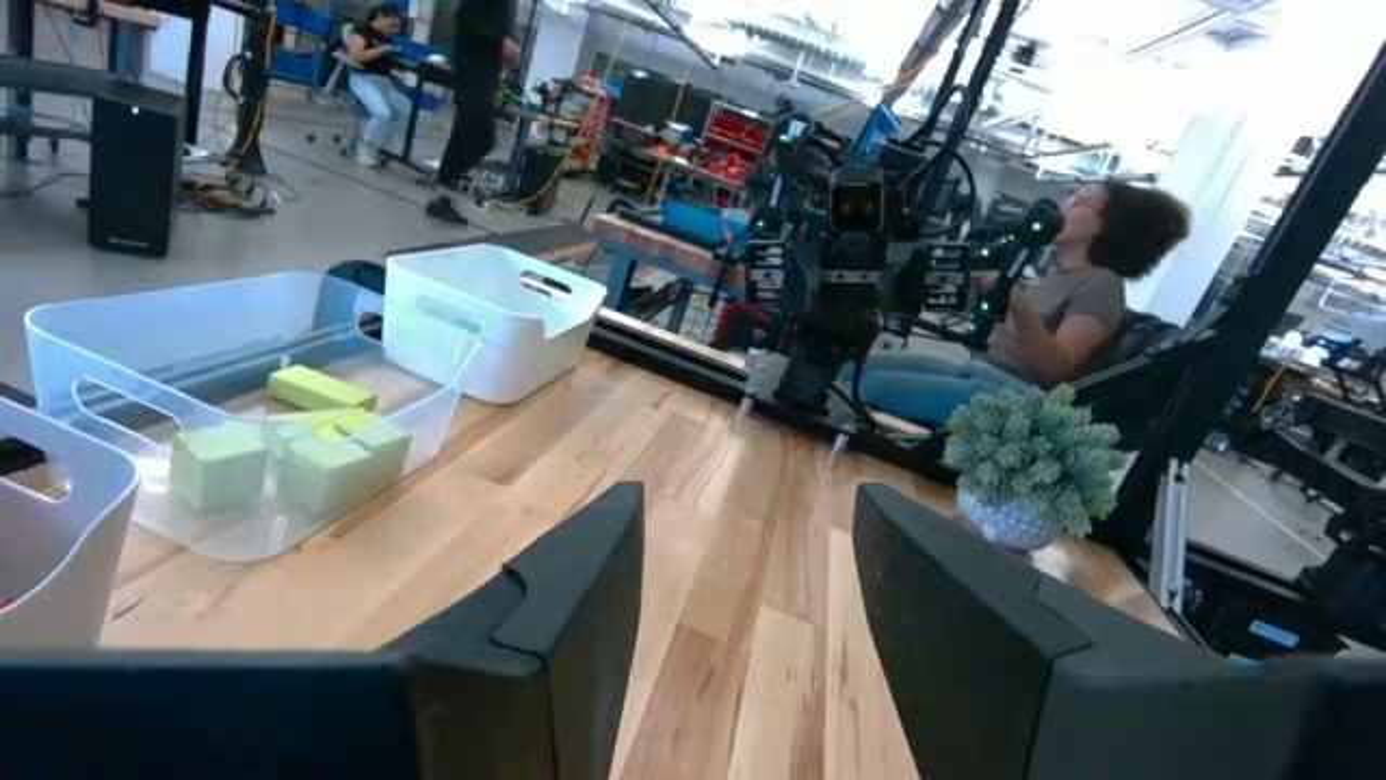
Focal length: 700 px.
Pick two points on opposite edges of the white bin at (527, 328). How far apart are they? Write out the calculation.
Physical size ≈ 18.1 cm
Edge pixels: (389, 281), (578, 357)
Apparent size = √((578 − 389)² + (357 − 281)²) = 204 px
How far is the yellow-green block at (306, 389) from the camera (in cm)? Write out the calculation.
Physical size ≈ 5.7 cm
Edge pixels: (272, 376), (353, 407)
Apparent size = √((353 − 272)² + (407 − 376)²) = 87 px
Distance = focal length × physical size ÷ apparent size = 700 × 5.7 ÷ 87 = 45.9 cm
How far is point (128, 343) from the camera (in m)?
0.36
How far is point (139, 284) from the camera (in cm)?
251.2
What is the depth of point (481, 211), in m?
4.68
